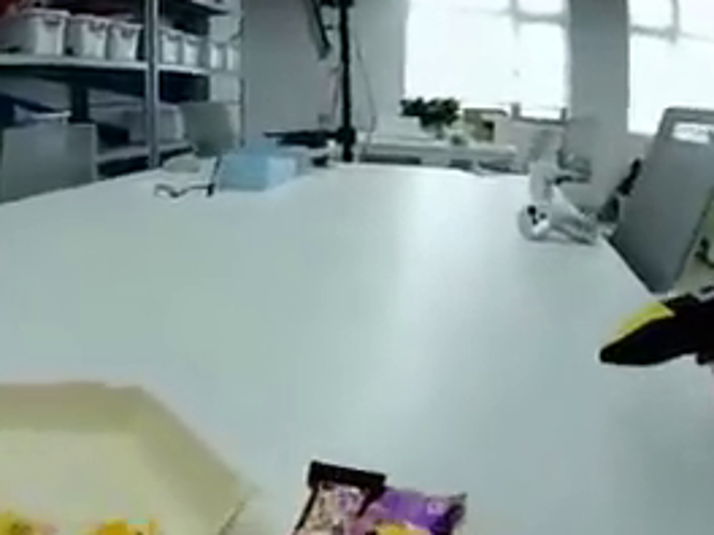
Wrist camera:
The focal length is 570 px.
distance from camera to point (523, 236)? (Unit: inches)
about 34.4 inches
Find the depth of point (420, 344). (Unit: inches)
about 17.8 inches
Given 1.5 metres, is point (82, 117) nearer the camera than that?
no
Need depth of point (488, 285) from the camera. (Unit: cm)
about 61.8 centimetres
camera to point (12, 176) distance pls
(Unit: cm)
about 206.1 centimetres
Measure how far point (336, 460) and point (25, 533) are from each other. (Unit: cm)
about 16.3 centimetres
